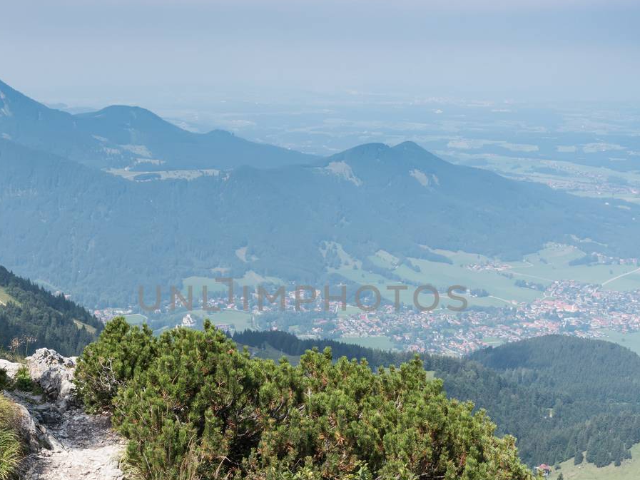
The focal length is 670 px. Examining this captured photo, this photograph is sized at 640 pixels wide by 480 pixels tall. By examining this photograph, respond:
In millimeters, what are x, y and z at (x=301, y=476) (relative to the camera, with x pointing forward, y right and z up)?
(8958, -258, -3265)

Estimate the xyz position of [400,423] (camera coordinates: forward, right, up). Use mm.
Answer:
(9937, 1213, -2777)

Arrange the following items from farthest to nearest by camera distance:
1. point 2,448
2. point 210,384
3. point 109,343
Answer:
point 109,343 > point 210,384 > point 2,448

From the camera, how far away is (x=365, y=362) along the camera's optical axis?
41.3 feet

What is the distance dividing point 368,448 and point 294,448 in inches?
43.1

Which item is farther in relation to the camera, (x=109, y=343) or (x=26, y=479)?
(x=109, y=343)

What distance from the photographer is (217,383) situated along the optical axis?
1052 centimetres

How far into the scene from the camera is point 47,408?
13125 millimetres

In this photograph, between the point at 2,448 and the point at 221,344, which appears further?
the point at 221,344

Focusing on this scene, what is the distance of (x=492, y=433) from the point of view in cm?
1027

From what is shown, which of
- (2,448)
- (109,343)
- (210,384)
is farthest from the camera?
(109,343)

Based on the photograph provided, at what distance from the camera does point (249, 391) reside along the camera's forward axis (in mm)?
10775

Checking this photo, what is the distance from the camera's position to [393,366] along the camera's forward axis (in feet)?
41.7

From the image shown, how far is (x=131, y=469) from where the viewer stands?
956cm

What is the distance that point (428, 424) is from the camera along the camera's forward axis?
9686 millimetres

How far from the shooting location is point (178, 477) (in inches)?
363

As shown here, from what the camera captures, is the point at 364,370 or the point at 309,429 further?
the point at 364,370

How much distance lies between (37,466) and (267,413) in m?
3.52

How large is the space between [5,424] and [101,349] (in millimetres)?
4071

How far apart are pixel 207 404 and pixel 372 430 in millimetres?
2601

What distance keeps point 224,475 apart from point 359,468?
199cm

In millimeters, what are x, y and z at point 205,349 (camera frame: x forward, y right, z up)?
(11613, -2018, -1936)

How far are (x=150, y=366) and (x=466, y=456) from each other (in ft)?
19.4
